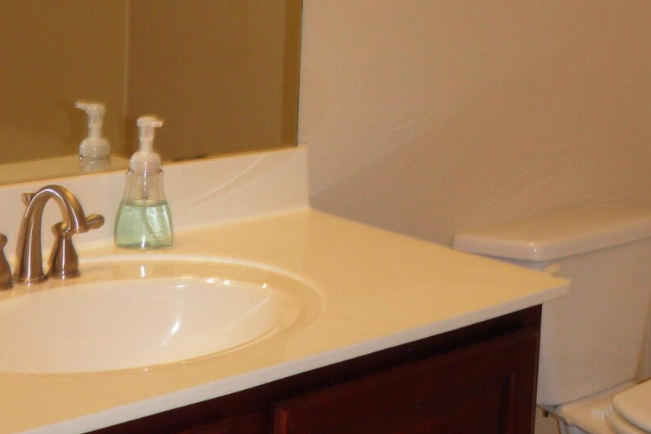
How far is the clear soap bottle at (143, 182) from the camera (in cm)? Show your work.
Edge pixels: (145, 115), (145, 249)
Physical size ≈ 20.4 cm
Size in pixels = 249 − 115 = 134 px
Focal length ≈ 1390 px
Depth = focal length × physical size / size in pixels = 1390 × 20.4 / 134 = 211.6 cm
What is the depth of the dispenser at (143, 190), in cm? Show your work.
Edge pixels: (144, 116), (143, 249)
Physical size ≈ 20.4 cm
Size in pixels = √((144 − 143)² + (249 − 116)²) = 133 px
Depth = focal length × physical size / size in pixels = 1390 × 20.4 / 133 = 213.2 cm
